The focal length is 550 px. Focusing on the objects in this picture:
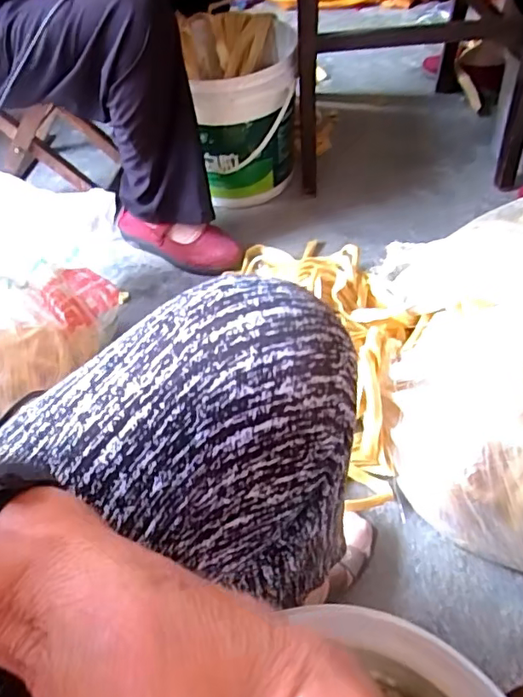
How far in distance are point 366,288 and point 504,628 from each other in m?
0.436

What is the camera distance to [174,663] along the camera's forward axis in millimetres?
138

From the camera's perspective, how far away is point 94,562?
0.531 ft

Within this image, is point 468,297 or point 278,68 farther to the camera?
point 278,68

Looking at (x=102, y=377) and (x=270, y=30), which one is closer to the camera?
(x=102, y=377)

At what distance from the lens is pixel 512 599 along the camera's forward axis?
638mm

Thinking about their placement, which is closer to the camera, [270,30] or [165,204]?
[165,204]

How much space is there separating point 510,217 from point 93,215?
2.114 feet

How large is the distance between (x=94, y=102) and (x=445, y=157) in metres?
0.775

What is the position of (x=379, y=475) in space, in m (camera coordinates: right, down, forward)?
(0.148, 0.158, 0.711)

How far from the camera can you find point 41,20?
70.0 cm

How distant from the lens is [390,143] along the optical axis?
1.219 meters

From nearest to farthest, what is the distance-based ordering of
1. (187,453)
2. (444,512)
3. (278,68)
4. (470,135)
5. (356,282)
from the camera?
(187,453), (444,512), (356,282), (278,68), (470,135)

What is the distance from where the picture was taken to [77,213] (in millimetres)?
854

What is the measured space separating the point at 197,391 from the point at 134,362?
0.038 meters

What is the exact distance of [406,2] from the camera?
72.58 inches

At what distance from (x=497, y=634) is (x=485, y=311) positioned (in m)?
0.360

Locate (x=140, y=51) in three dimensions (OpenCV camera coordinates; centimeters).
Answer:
(-15.2, -37.3, 66.7)

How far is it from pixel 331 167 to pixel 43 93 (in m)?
0.602

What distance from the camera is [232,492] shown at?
280 millimetres

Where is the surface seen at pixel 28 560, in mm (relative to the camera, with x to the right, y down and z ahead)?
(-69, 62, 168)

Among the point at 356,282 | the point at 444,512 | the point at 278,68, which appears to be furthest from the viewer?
the point at 278,68

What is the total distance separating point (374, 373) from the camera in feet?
2.085
